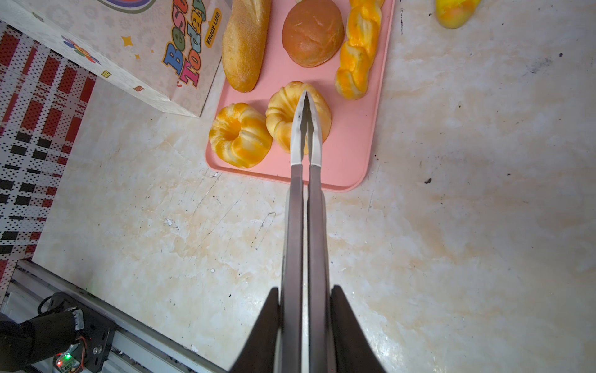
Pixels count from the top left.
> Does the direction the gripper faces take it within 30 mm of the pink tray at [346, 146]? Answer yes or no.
No.
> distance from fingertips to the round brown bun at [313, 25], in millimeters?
approx 317 mm
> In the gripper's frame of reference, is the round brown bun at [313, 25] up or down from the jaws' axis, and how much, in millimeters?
Up 138 mm.
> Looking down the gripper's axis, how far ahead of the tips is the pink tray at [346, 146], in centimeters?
Approx. 20.9 cm.
